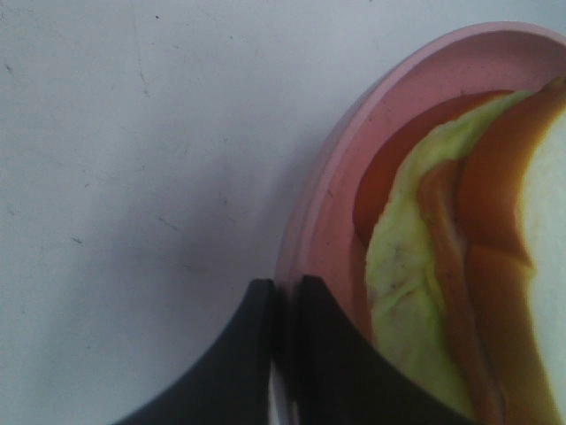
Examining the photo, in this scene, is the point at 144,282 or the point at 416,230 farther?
the point at 144,282

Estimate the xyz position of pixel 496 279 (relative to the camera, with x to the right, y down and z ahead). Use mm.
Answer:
(61, 24, 127)

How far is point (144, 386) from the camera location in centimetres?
21.3

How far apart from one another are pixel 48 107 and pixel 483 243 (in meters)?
0.194

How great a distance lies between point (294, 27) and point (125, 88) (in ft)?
0.375

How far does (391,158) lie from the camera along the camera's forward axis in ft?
0.462

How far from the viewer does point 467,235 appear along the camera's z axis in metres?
0.133

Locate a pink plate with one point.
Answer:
(371, 115)

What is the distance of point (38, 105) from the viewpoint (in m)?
0.208

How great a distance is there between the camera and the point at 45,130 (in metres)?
0.208

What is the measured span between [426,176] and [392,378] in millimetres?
78

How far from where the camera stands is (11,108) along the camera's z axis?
203 millimetres

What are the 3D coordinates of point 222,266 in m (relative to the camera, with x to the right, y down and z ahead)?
(-0.033, 0.038, 0.238)

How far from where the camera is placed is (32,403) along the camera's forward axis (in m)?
0.192

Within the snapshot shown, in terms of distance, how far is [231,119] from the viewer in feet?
0.823

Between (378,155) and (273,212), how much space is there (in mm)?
119

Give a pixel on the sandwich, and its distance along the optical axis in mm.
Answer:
(442, 266), 136 mm

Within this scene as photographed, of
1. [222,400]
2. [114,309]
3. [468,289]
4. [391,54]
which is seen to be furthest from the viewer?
[391,54]

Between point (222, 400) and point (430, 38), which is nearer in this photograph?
point (222, 400)
